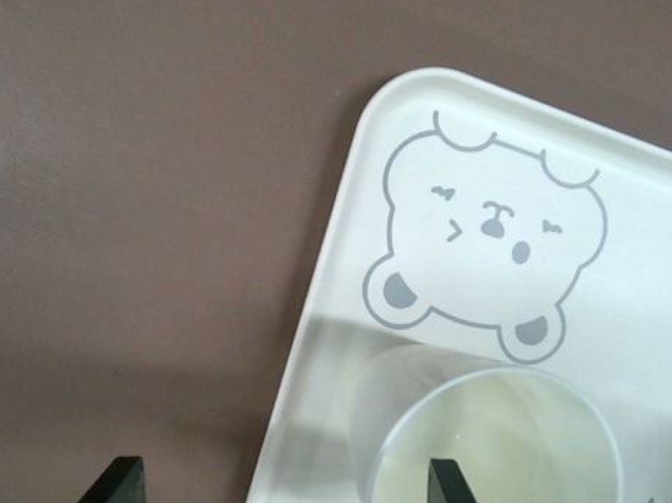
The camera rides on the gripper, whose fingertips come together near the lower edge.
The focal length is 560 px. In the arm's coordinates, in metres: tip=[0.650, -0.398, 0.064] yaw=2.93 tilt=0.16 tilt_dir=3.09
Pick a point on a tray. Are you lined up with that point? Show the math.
Tray: pixel (628, 260)
Where the gripper would land: (271, 431)
Error right in the image: about 0.159 m
Error up in the image: about 0.065 m
Image right, in the arm's axes = (cos(yaw), sin(yaw)) = (cos(2.93), sin(2.93)) = (-0.978, 0.210)
Image up, in the arm's axes = (-sin(yaw), cos(yaw)) = (-0.210, -0.978)
Move = error right * image right + error up * image up = 0.159 * (-0.978, 0.210) + 0.065 * (-0.210, -0.978) = (-0.169, -0.030) m
New position = tip + move = (0.650, -0.398) + (-0.169, -0.030) = (0.481, -0.428) m
Distance to move = sqrt((-0.169)^2 + (-0.030)^2) = 0.172 m
Lined up (within 0.02 m)? 0.172 >= 0.02, so no
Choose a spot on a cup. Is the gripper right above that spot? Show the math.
Cup: pixel (532, 447)
Where the gripper would land: (271, 431)
Error right in the image: about 0.094 m
Error up in the image: about -0.002 m
Image right, in the arm's axes = (cos(yaw), sin(yaw)) = (cos(2.93), sin(2.93)) = (-0.978, 0.210)
Image up, in the arm's axes = (-sin(yaw), cos(yaw)) = (-0.210, -0.978)
Move = error right * image right + error up * image up = 0.094 * (-0.978, 0.210) + (-0.002) * (-0.210, -0.978) = (-0.092, 0.022) m
New position = tip + move = (0.650, -0.398) + (-0.092, 0.022) = (0.558, -0.376) m
Distance to move = sqrt((-0.092)^2 + 0.022^2) = 0.095 m
Lined up (within 0.02 m)? 0.095 >= 0.02, so no
